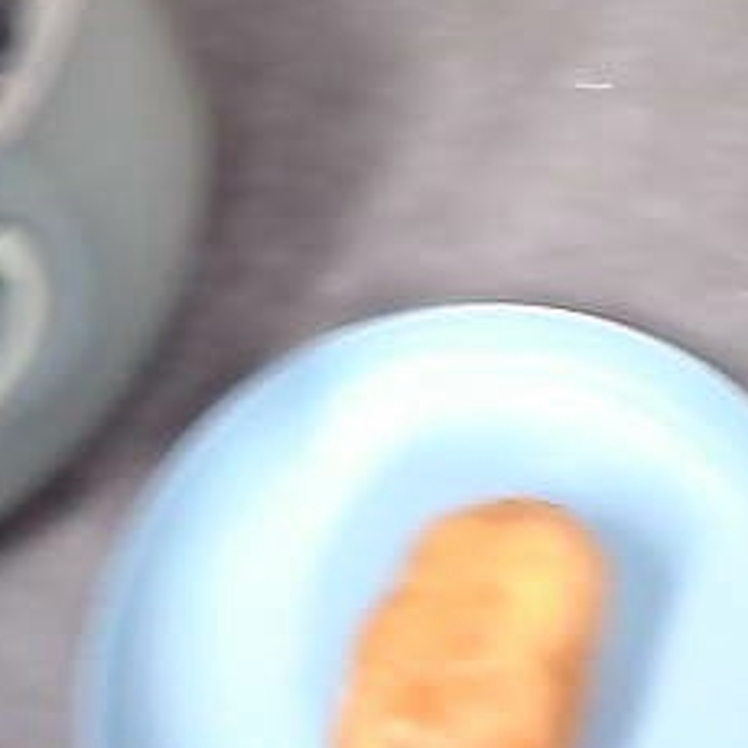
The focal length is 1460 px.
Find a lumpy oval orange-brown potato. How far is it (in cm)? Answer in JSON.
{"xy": [469, 665], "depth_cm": 33.5}
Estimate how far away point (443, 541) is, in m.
0.356
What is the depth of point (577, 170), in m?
0.465
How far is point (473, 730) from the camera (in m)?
0.330
